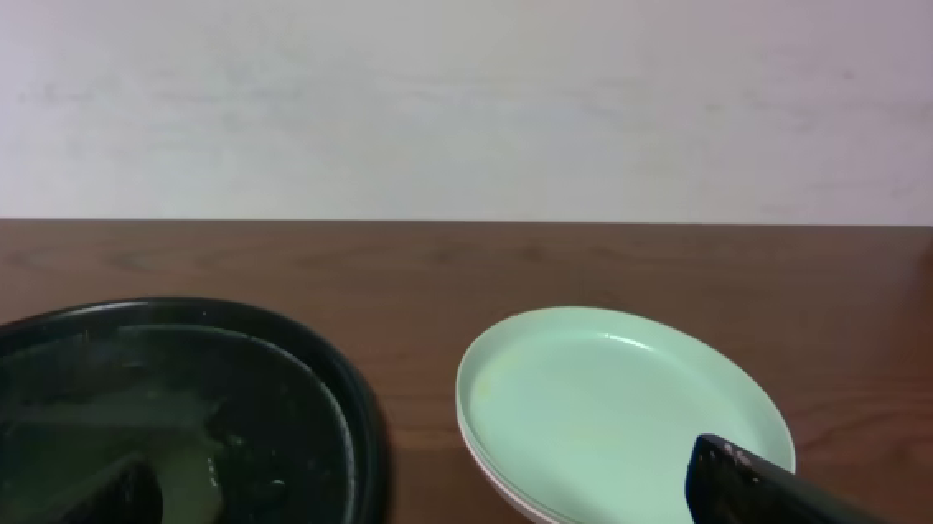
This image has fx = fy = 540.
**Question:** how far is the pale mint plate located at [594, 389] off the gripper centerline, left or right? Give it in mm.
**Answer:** Approximately 120 mm to the right.

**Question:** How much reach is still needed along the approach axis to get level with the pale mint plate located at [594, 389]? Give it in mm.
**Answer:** The pale mint plate located at [594, 389]: 220 mm.

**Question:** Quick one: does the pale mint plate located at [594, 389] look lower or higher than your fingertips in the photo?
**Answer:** In the photo, the pale mint plate located at [594, 389] appears higher than the fingertips.

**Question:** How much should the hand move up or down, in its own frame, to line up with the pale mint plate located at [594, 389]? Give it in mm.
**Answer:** Go 130 mm down.

